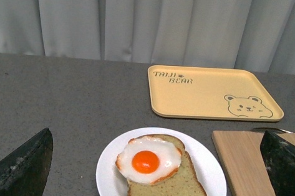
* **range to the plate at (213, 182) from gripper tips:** 0.323 meters
